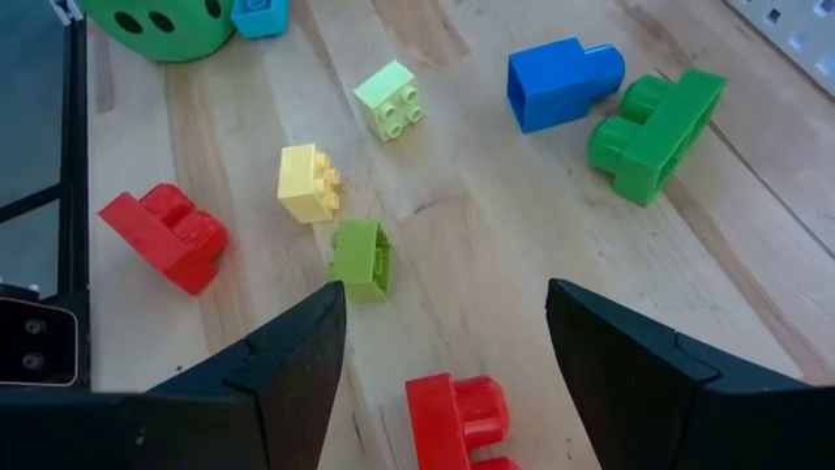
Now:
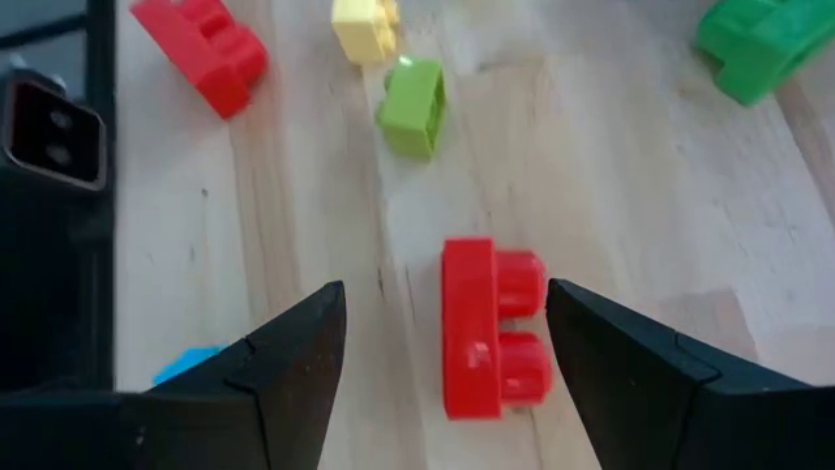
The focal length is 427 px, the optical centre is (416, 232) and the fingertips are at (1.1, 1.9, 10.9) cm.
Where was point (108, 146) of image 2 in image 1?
[82, 339]
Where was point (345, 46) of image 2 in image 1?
[294, 213]
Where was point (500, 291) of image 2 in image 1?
[464, 421]
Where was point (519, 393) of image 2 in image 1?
out of view
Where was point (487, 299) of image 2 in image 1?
[453, 430]
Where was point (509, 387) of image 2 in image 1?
out of view
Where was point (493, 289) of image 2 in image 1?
[457, 420]
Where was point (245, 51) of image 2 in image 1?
[206, 234]
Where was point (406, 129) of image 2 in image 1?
[355, 283]
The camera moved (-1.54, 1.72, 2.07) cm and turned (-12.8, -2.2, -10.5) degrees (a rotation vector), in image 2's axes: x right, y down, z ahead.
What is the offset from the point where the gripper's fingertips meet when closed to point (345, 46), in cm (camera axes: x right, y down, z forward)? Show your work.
Match in image 1: (294, 213)
Lens distortion: small
Corrected for the turn = (294, 213) rotated by (12.8, 2.2, 10.5) degrees = (321, 94)
Disparity in y = 94 - 46 = 48 px
Pixels from centre = 94 - 232 = -138 px
Depth = (focal length * move down - pixels from centre * move ahead) / disparity = (427 * 1.72 - (-138) * 2.07) / 48 = (734.44 - (-285.66)) / 48 = 1020.1 / 48 = 21.3 cm
Right of the camera = (x - centre x) * depth / focal length = (345 - 416) * 21.3 / 427 = -3.5 cm
Down from the camera = (y - centre y) * depth / focal length = (46 - 232) * 21.3 / 427 = -9.3 cm
From the fingertips = (right, down, depth) - fingertips = (-3.5, -9.3, 21.3) - (1.1, 1.9, 10.9) = (-4.6, -11.2, 10.4) cm
Is that point where the fingertips would close? no
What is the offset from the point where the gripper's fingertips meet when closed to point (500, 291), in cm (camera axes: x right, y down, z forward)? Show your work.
Match in image 1: (464, 421)
Lens distortion: small
Corrected for the turn = (464, 421) rotated by (12.8, 2.2, 10.5) degrees = (452, 323)
Disparity in x = 452 - 500 = -48 px
Pixels from centre = 452 - 416 = 36 px
Depth = (focal length * move right - pixels from centre * move ahead) / disparity = (427 * (-1.54) - 36 * 2.07) / (-48) = (-657.58 - 74.52) / (-48) = -732.1 / (-48) = 15.3 cm
Right of the camera = (x - centre x) * depth / focal length = (500 - 416) * 15.3 / 427 = 3.0 cm
Down from the camera = (y - centre y) * depth / focal length = (291 - 232) * 15.3 / 427 = 2.1 cm
From the fingertips = (right, down, depth) - fingertips = (3.0, 2.1, 15.3) - (1.1, 1.9, 10.9) = (1.9, 0.2, 4.4) cm
Is that point where the fingertips would close? no
